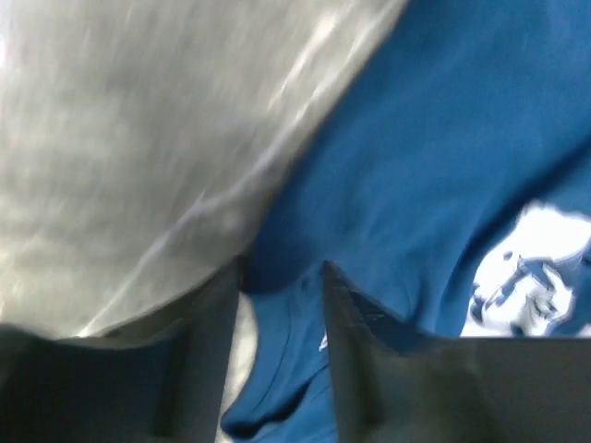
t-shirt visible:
Yes
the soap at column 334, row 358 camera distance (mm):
No soap in this image
